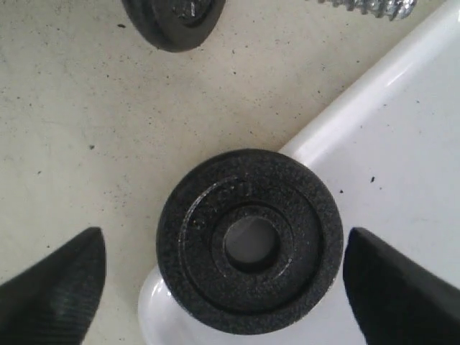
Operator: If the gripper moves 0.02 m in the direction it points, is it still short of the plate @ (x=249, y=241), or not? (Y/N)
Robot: Y
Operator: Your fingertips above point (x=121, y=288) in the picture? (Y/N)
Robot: Y
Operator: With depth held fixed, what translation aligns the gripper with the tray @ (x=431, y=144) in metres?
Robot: 0.107 m to the right, then 0.014 m up
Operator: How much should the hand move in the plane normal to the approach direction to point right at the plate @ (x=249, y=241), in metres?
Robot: 0.012 m to the right, then 0.033 m down
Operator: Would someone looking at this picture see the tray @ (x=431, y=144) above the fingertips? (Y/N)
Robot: Y
